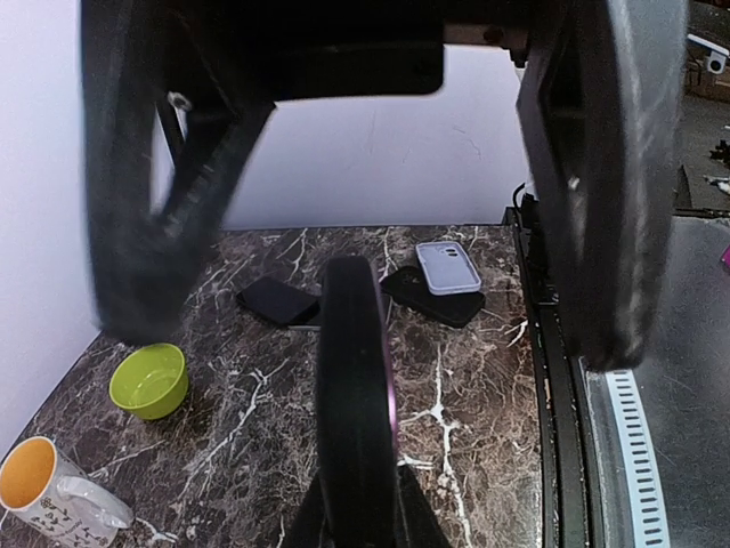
### From the camera, how far is point 75,23? Tell me briefly.
Depth: 50.6 cm.

### Work out how much farther point 248,255 lies from the camera than point 350,377 does. Tell me briefly.
Close to 68.8 cm.

### Which of point 112,518 and point 430,27 is at the front, depth-wise? Answer in a sentence.
Pretty sure it's point 430,27.

### Is it point 224,473 or point 437,355 that's farther from the camera? Tell me briefly.
Point 437,355, by depth.

